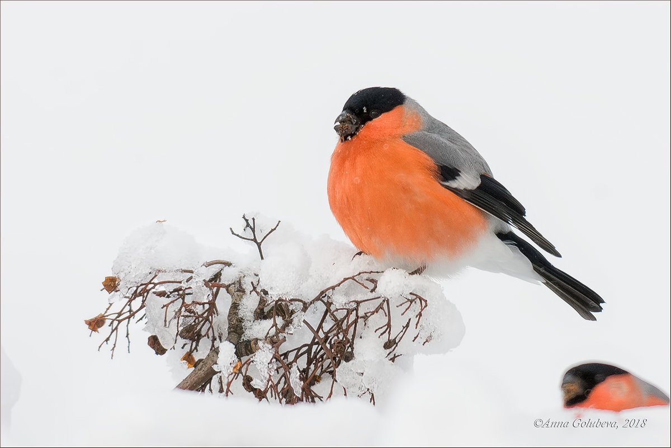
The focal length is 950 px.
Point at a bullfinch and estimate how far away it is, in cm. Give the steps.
Position in the image: (432, 198)
Edges: (335, 130), (595, 319)
Apparent size = √((595 - 335)² + (319 - 130)²) = 321 px
Real size ≈ 14.7 cm
Depth = focal length × real size / apparent size = 950 × 14.7 / 321 = 43.5 cm
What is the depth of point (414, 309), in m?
0.36
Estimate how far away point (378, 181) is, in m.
0.42
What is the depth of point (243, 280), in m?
0.36
